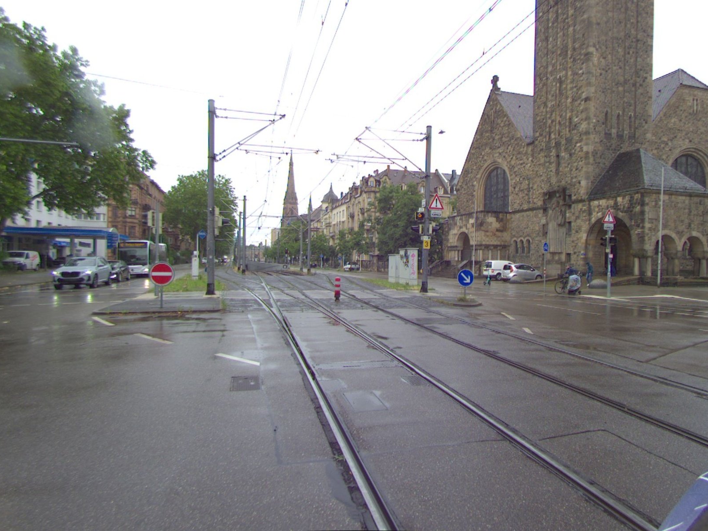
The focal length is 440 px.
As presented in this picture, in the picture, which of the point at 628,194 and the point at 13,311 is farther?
the point at 628,194

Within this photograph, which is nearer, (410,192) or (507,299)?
(507,299)

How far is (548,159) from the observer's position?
4097 centimetres

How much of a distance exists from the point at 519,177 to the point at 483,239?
734 centimetres

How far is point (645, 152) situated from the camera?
3462cm

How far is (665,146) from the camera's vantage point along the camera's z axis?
40.6 meters

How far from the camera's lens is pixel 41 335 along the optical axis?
8.85 metres

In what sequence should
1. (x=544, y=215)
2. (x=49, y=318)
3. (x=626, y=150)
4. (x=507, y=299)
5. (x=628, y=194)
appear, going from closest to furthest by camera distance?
(x=49, y=318)
(x=507, y=299)
(x=628, y=194)
(x=626, y=150)
(x=544, y=215)

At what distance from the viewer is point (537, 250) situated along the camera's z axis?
42.2 metres

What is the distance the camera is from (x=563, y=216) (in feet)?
126

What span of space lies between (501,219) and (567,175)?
8.63 metres

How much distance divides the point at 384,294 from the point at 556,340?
37.3ft

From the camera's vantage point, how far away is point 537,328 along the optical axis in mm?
9717

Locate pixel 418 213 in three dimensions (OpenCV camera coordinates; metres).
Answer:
(2.98, -2.26, 20.04)

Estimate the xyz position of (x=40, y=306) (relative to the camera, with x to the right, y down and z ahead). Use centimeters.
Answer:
(-986, 125, 1399)

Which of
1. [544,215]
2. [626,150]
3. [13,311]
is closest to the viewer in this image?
[13,311]

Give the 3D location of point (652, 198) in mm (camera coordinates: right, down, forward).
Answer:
(21435, -4660, 31178)

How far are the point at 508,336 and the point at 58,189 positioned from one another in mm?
40962

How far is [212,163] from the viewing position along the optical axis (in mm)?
17333

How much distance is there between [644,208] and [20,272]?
51.0 meters

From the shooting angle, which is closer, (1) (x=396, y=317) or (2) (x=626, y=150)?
(1) (x=396, y=317)

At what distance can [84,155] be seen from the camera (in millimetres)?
44864

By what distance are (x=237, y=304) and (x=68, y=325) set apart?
4980 mm
